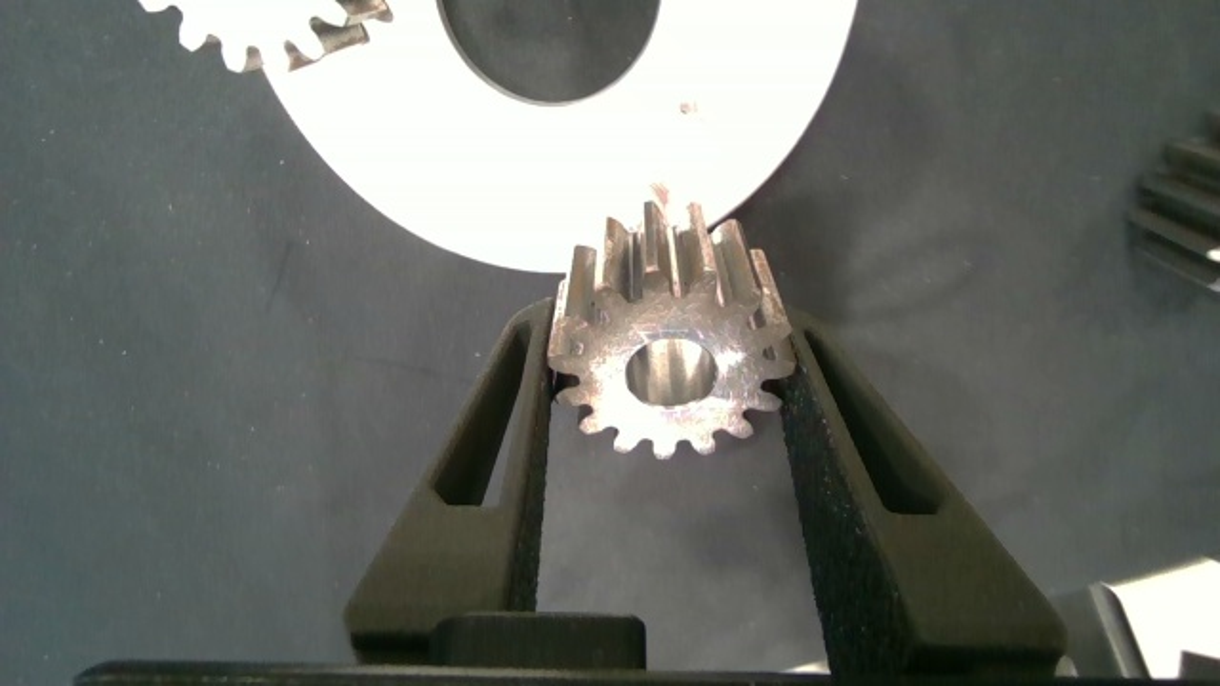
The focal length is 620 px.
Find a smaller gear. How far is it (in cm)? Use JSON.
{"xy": [668, 363], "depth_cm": 11.3}
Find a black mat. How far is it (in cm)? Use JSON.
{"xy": [191, 382], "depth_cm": 19.8}
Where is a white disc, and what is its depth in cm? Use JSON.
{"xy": [572, 115], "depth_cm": 15.4}
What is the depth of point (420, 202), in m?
0.165
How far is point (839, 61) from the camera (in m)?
0.154
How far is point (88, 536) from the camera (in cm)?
23.3
